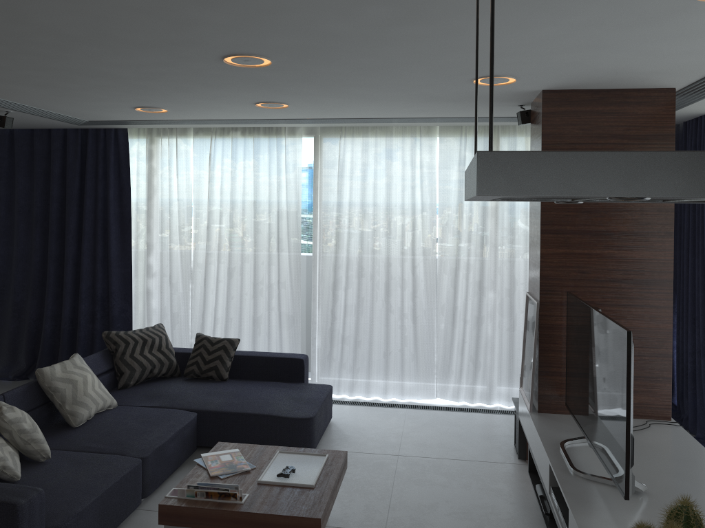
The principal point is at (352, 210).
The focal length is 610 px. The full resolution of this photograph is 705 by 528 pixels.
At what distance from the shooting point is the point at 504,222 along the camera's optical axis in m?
5.56

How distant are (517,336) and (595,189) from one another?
5.03 m

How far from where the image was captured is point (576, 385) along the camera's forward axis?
3446 mm

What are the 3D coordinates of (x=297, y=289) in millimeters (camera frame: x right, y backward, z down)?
(-527, -5852, 771)

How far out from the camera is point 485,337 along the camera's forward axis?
557 cm

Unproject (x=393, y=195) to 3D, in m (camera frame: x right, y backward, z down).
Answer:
(0.38, -5.67, -0.13)

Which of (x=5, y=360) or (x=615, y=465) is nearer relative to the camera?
(x=615, y=465)

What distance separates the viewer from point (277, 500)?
299 cm

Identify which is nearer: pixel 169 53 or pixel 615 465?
pixel 615 465

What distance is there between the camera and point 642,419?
3748mm

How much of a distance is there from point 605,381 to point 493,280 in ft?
8.84

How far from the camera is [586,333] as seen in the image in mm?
3232

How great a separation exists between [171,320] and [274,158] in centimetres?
190

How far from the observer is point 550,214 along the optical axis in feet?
12.6

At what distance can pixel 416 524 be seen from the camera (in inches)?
135

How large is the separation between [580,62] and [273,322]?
3.85 meters

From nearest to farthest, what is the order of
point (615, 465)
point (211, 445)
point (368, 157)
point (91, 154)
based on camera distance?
point (615, 465), point (211, 445), point (368, 157), point (91, 154)

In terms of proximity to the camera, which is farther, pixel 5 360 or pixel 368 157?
pixel 5 360

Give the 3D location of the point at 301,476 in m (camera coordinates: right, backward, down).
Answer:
(-0.27, -3.25, 1.43)

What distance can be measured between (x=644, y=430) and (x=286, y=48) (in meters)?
2.97

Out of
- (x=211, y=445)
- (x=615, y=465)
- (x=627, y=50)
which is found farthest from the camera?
(x=211, y=445)

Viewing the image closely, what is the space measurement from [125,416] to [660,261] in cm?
367

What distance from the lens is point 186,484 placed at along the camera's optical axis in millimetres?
3152
